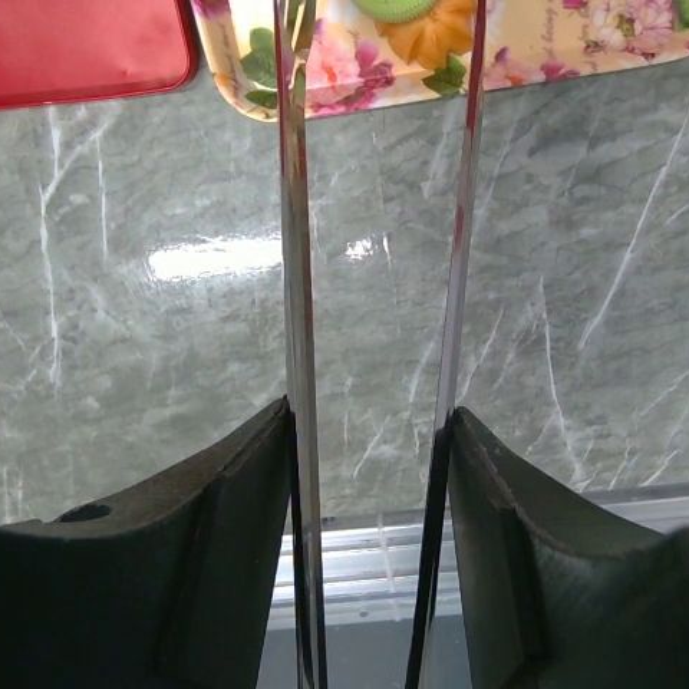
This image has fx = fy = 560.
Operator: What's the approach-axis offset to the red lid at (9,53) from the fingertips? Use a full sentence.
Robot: To be level with the red lid at (9,53), the gripper must still advance 0.167 metres.
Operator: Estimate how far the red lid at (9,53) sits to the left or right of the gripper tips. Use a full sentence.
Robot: To line the gripper up with the red lid at (9,53), it needs to move 0.163 metres to the left.
